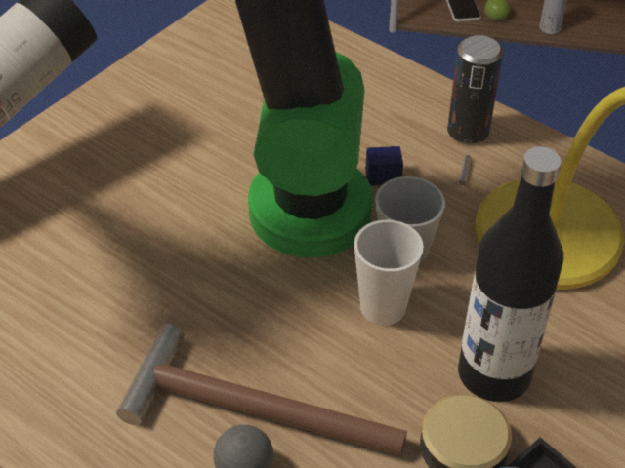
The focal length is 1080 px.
Question: What is the depth value of the block @ (x=383, y=164)? Reply in plain English.
Answer: The camera depth at the block @ (x=383, y=164) is 50.1 inches.

Question: What is the depth value of the bottle @ (x=514, y=288)? Reply in plain English.
Answer: The camera depth at the bottle @ (x=514, y=288) is 37.8 inches.

Question: What is the depth value of the cup @ (x=383, y=284)? Reply in plain English.
Answer: The camera depth at the cup @ (x=383, y=284) is 43.0 inches.

Question: What is the depth value of the point at (x=306, y=71)? Reply in plain English.
Answer: The camera depth at the point at (x=306, y=71) is 41.8 inches.

Question: What is the depth value of the point at (x=503, y=90)? Reply in plain English.
Answer: The camera depth at the point at (x=503, y=90) is 100.6 inches.

Question: What is the depth value of the hammer @ (x=243, y=399)? Reply in plain English.
Answer: The camera depth at the hammer @ (x=243, y=399) is 41.8 inches.

Question: At what distance from the camera does the point at (x=190, y=409) appear? Reply in plain English.
Answer: The distance from the camera to the point at (x=190, y=409) is 42.6 inches.

Question: How much distance separates the camera from the point at (x=499, y=196)? Reply in plain English.
Answer: The depth of the point at (x=499, y=196) is 49.7 inches.

